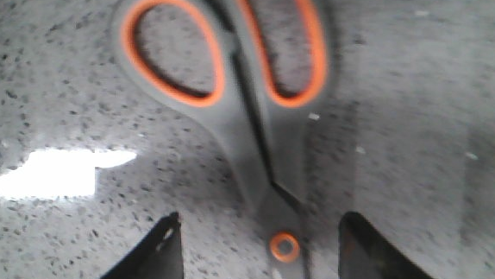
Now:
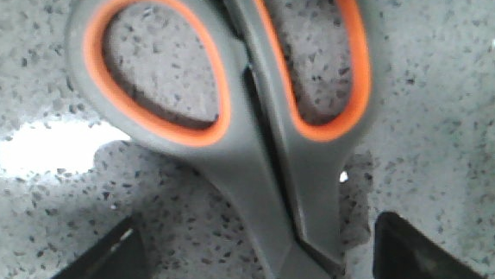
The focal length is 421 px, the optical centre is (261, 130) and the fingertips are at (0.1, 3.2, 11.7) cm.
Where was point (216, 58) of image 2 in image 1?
[212, 44]
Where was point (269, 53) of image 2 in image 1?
[251, 41]
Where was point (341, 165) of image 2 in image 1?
[304, 125]
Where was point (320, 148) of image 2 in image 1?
[288, 112]
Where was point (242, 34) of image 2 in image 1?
[232, 28]
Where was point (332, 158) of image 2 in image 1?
[298, 120]
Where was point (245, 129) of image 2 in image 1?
[233, 95]
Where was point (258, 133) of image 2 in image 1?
[243, 100]
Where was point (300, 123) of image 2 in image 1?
[274, 94]
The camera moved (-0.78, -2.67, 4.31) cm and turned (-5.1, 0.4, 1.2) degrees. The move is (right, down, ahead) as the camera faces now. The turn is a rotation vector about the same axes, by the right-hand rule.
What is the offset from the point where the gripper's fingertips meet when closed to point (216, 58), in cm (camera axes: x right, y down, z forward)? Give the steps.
Match in image 1: (212, 44)
Lens distortion: small
With the camera's turn undone = (212, 44) rotated by (5.1, -0.4, -1.2) degrees = (206, 5)
Shift in y = 5 - 58 = -53 px
Pixels from centre = 5 - 130 = -125 px
Depth = (focal length * move down - pixels from centre * move ahead) / shift = (421 * (-2.67) - (-125) * 4.31) / (-53) = (-1124.07 - (-538.75)) / (-53) = -585.32 / (-53) = 11.0 cm
Right of the camera = (x - centre x) * depth / focal length = (216 - 261) * 11.0 / 421 = -1.2 cm
Down from the camera = (y - centre y) * depth / focal length = (58 - 130) * 11.0 / 421 = -1.9 cm
Offset = (right, down, depth) - fingertips = (-1.2, -1.9, 11.0) - (0.1, 3.2, 11.7) = (-1.3, -5.1, -0.7) cm
Is that point where the fingertips would close? no
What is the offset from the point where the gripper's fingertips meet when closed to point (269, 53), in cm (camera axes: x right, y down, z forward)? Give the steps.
Match in image 1: (251, 41)
Lens distortion: small
With the camera's turn undone = (251, 41) rotated by (5.1, -0.4, -1.2) degrees = (245, 1)
Shift in y = 1 - 53 = -52 px
Pixels from centre = 1 - 130 = -129 px
Depth = (focal length * move down - pixels from centre * move ahead) / shift = (421 * (-2.67) - (-129) * 4.31) / (-52) = (-1124.07 - (-555.99)) / (-52) = -568.08 / (-52) = 10.9 cm
Right of the camera = (x - centre x) * depth / focal length = (269 - 261) * 10.9 / 421 = 0.2 cm
Down from the camera = (y - centre y) * depth / focal length = (53 - 130) * 10.9 / 421 = -2.0 cm
Offset = (right, down, depth) - fingertips = (0.2, -2.0, 10.9) - (0.1, 3.2, 11.7) = (0.1, -5.2, -0.8) cm
Is that point where the fingertips would close? no
